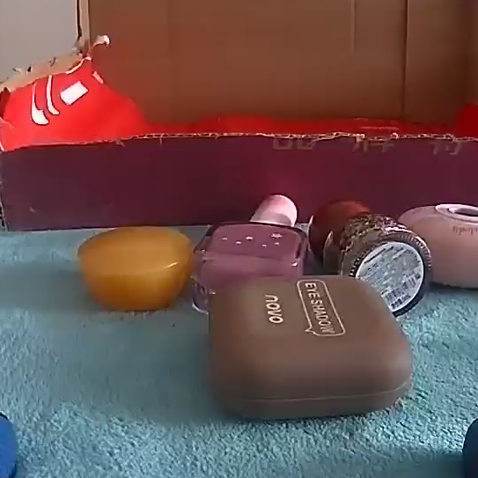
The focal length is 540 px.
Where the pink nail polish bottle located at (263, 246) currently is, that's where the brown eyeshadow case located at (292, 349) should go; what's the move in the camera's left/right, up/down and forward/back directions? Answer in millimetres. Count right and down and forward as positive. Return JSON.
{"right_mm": -4, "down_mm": -24, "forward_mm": 52}

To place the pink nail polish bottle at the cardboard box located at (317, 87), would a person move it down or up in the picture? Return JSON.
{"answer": "up"}

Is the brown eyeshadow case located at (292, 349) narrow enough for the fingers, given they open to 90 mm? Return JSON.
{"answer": true}

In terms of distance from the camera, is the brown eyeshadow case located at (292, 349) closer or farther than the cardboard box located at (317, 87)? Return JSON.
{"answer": "closer"}

